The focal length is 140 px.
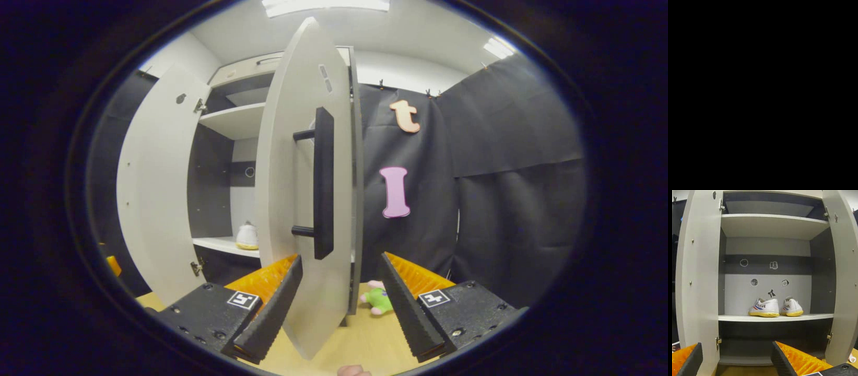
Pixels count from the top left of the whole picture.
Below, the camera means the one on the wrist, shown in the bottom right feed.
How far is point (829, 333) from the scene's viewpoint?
557 millimetres

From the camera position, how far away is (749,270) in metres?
0.80

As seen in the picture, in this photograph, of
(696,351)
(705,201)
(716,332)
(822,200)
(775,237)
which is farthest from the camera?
(775,237)

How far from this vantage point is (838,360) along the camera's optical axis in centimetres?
43.5

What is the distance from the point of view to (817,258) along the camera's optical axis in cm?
74.5

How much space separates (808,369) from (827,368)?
1.8cm

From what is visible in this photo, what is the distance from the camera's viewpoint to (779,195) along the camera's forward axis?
62.3cm

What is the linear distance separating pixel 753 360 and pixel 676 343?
42.5cm

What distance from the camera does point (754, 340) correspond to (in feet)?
2.40

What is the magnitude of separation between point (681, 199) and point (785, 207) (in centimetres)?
116.1

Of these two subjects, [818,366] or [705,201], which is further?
[705,201]

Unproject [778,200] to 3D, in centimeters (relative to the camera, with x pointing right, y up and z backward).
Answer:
(9.7, 53.1, -67.3)

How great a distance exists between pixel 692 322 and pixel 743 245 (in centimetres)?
62.7

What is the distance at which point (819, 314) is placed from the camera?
59.6cm

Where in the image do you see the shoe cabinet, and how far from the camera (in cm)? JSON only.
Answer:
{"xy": [769, 225], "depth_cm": 65.8}

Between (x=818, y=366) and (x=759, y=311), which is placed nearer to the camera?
(x=818, y=366)

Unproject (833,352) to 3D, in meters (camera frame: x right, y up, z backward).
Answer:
(0.311, -0.333, -0.485)

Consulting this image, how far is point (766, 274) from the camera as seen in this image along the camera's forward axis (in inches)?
32.00
